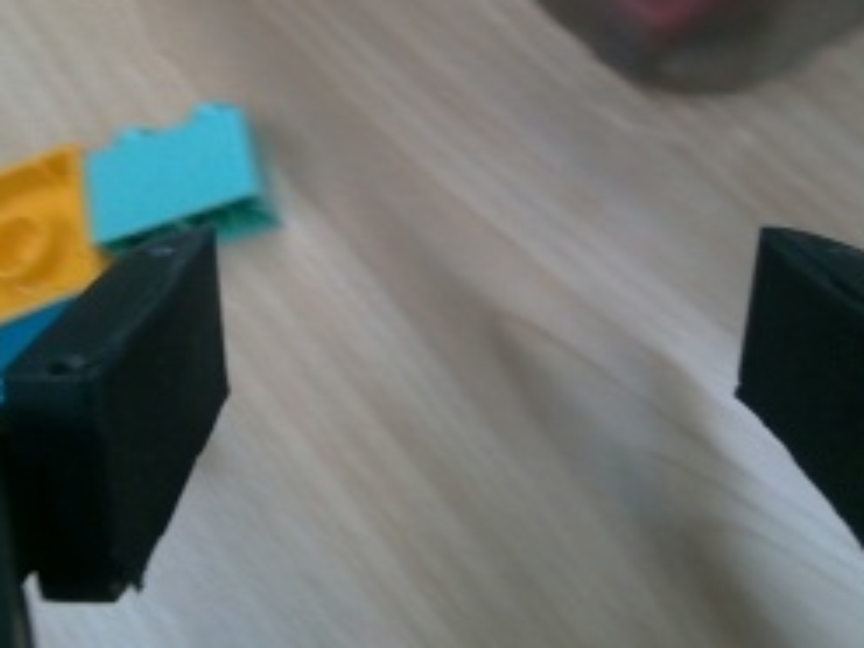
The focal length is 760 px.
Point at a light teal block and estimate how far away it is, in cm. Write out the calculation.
Position in the image: (176, 173)
Edge pixels: (88, 197), (260, 163)
Span in pixels = sqrt((260 - 88)^2 + (197 - 163)^2) = 175 px
True span ≈ 3.2 cm
Distance from the camera = focal length * true span / span in pixels = 760 * 3.2 / 175 = 13.9 cm
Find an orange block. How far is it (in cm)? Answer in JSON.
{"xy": [8, 243], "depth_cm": 14.4}
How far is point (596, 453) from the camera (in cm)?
12.2
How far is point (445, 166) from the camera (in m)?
0.147
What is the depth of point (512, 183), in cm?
14.3
